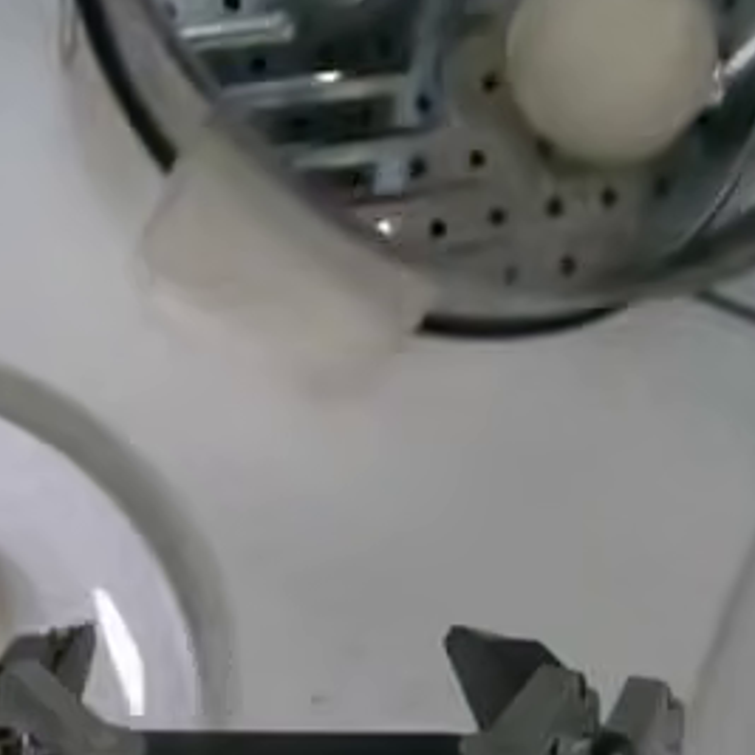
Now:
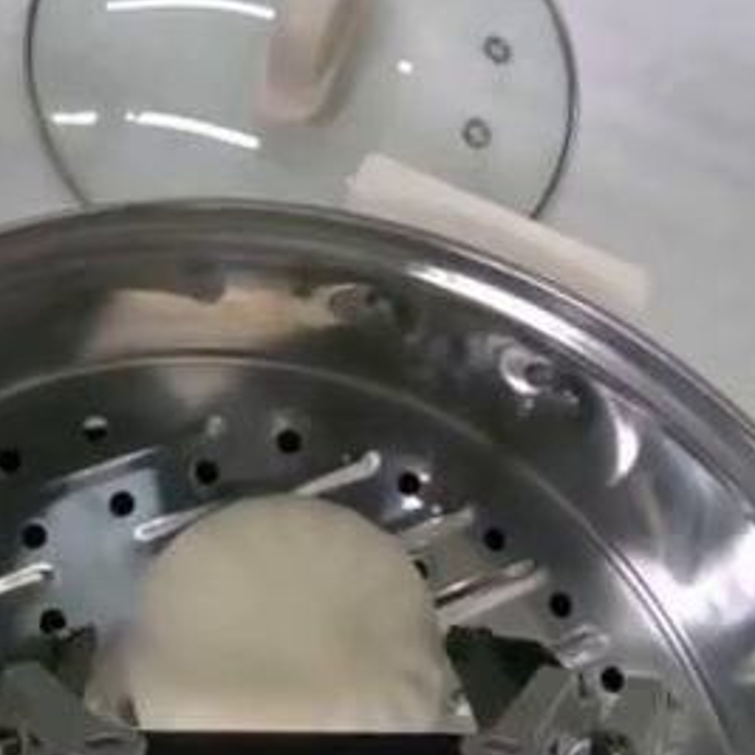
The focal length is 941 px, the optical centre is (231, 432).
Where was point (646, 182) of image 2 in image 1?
out of view
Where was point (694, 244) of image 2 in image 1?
out of view
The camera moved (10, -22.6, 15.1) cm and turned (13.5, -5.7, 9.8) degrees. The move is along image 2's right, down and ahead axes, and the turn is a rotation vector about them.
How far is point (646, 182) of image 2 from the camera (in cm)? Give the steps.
Same point in image 1: out of view, so can't triangulate
Estimated depth ≈ 48.3 cm
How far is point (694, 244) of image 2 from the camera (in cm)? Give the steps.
Same point in image 1: out of view, so can't triangulate
Estimated depth ≈ 47.4 cm
